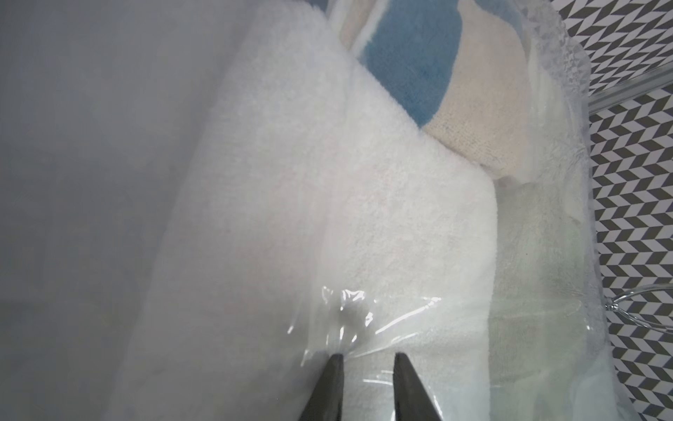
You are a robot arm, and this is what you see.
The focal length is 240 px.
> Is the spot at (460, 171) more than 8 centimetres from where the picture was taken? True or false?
true
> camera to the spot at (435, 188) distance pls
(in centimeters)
about 12.7 centimetres
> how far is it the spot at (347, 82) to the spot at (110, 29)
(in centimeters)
about 8.2 centimetres
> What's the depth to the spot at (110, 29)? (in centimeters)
about 7.7 centimetres
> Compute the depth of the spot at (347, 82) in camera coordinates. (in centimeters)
about 10.4 centimetres
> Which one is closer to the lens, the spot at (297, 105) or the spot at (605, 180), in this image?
the spot at (297, 105)
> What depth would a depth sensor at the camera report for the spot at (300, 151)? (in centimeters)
about 8.8 centimetres
